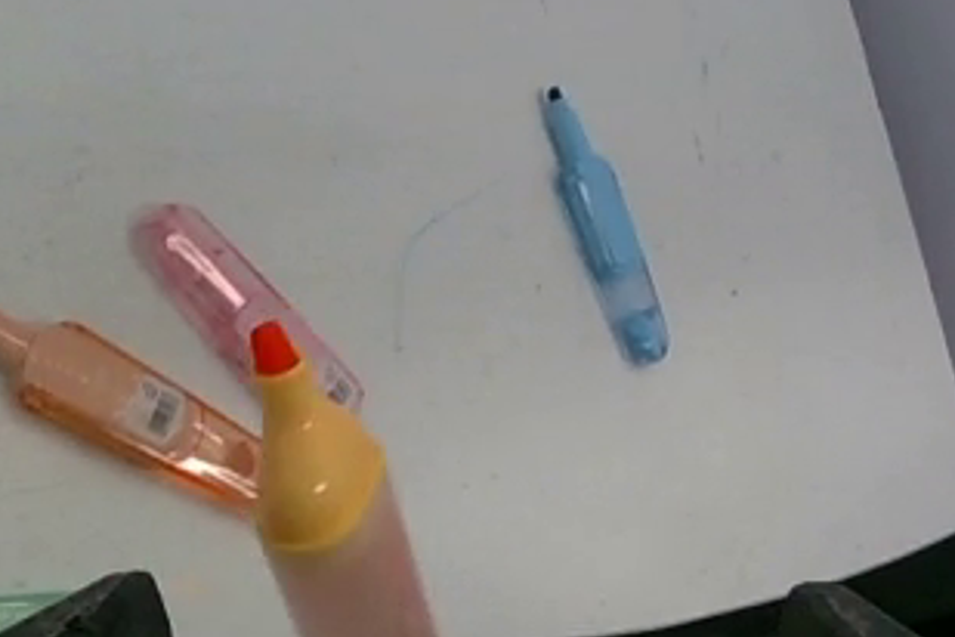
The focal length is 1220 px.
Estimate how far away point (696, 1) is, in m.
0.578
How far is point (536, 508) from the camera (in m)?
0.445
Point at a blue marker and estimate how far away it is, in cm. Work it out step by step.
Position in the image: (585, 180)
Edges: (552, 87), (653, 363)
Size in pixels = sqrt((653 - 552)^2 + (363 - 87)^2) = 294 px
True size ≈ 11.8 cm
Depth = focal length * true size / size in pixels = 1220 * 11.8 / 294 = 49.0 cm
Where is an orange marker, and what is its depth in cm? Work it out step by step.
Position in the image: (91, 388)
Edges: (65, 427), (107, 344)
Size in pixels = sqrt((107 - 65)^2 + (427 - 344)^2) = 93 px
True size ≈ 2.5 cm
Depth = focal length * true size / size in pixels = 1220 * 2.5 / 93 = 32.8 cm
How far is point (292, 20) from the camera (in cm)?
40.8
